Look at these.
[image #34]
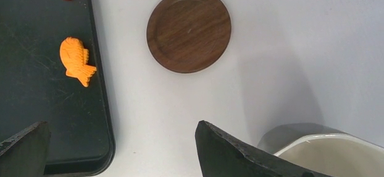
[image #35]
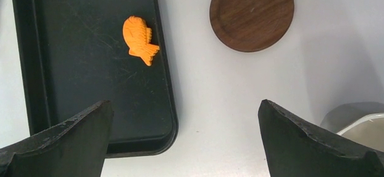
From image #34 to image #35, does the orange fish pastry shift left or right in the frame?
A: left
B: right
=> B
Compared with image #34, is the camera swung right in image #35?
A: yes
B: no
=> B
